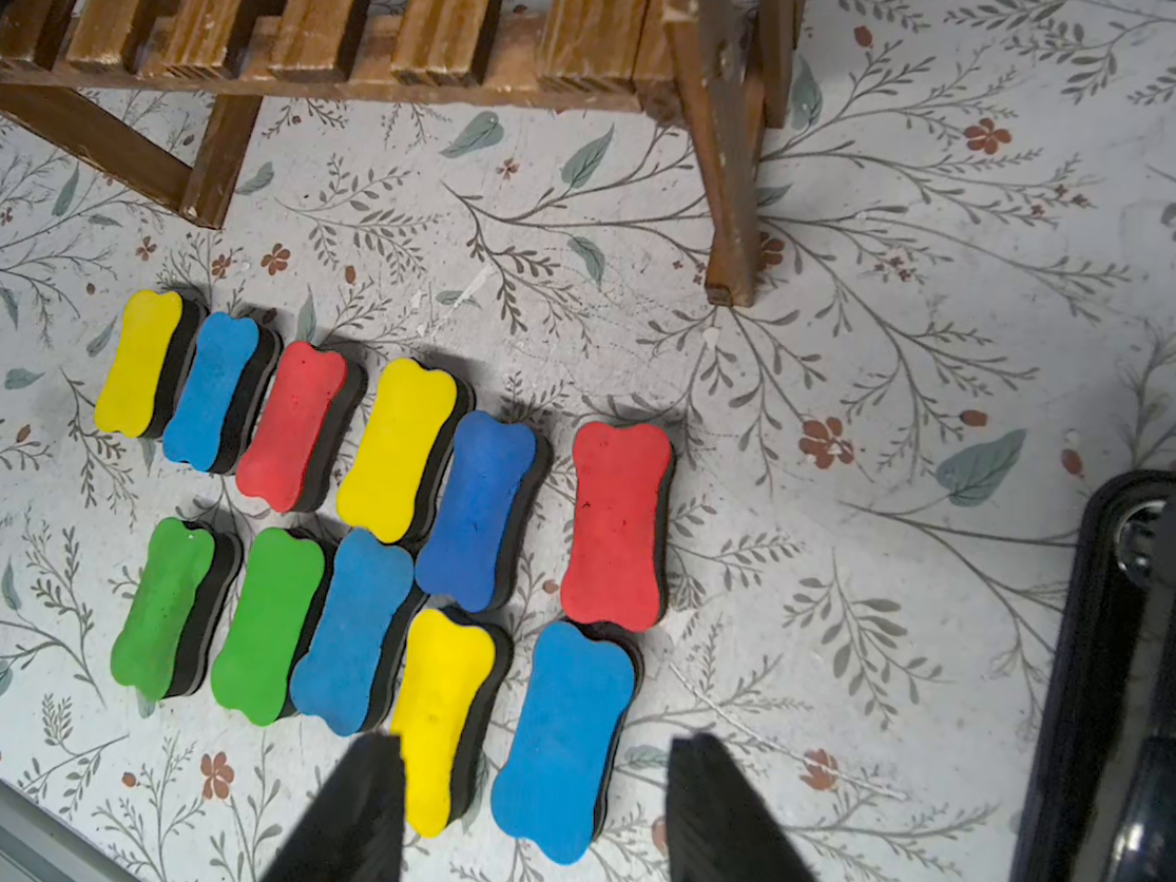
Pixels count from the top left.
Measured from the camera, the red eraser located at x=611, y=591 is 263 mm away.
The red eraser located at x=611, y=591 measures 33 mm across.
Edge to edge, the blue eraser located at x=547, y=797 spans 36 mm.
